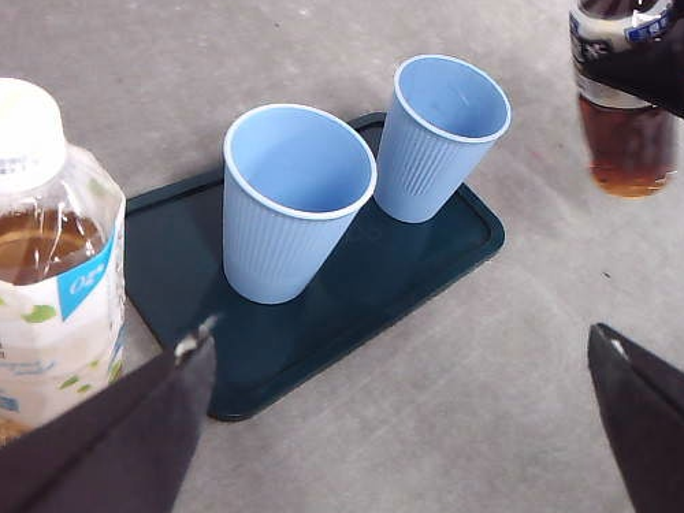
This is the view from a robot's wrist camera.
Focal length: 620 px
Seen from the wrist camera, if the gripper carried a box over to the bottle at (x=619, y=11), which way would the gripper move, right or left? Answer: right
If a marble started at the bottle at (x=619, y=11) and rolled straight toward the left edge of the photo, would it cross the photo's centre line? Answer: yes
